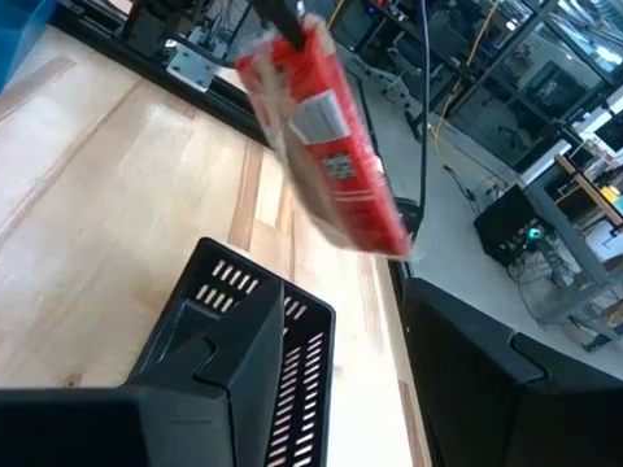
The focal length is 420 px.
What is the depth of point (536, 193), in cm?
326.2
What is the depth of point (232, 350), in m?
0.068
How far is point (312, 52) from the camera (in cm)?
23.3
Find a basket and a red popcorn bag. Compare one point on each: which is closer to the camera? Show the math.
Basket: at (221, 276), depth: about 30.1 cm
Red popcorn bag: at (293, 79), depth: about 24.7 cm
Depths: 24.7 < 30.1
Closer to the camera: red popcorn bag
